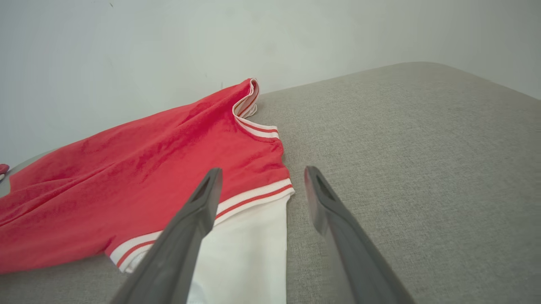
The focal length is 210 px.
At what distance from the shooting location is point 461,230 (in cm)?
14.3

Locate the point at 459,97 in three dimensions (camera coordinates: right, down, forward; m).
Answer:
(0.248, -0.094, 0.265)

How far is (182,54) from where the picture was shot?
53.8cm

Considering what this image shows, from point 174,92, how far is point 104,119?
257 mm

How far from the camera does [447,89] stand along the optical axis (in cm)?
28.8

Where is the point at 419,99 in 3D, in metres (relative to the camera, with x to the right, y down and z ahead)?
(0.200, -0.094, 0.276)

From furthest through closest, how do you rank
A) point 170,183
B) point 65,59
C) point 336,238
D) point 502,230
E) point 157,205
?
point 65,59, point 170,183, point 157,205, point 502,230, point 336,238

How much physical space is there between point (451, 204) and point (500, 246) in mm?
39

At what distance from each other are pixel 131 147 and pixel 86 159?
0.056 meters

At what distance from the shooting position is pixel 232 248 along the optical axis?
0.521 ft

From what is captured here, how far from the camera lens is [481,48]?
1.760 feet

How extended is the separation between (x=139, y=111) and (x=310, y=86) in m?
0.531

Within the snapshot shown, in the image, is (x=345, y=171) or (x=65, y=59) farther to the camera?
(x=65, y=59)

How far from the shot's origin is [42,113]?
2.010ft

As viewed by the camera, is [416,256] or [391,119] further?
[391,119]

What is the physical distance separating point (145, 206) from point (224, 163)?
9.2 cm

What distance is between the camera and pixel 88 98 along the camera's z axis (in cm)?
59.4

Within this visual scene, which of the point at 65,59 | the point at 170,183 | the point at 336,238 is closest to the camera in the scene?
the point at 336,238

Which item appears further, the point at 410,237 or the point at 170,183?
the point at 170,183

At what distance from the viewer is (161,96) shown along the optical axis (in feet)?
1.966

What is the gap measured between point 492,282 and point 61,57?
901 millimetres

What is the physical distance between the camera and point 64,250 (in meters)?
0.179

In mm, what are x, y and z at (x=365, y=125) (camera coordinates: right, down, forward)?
(112, -52, 249)
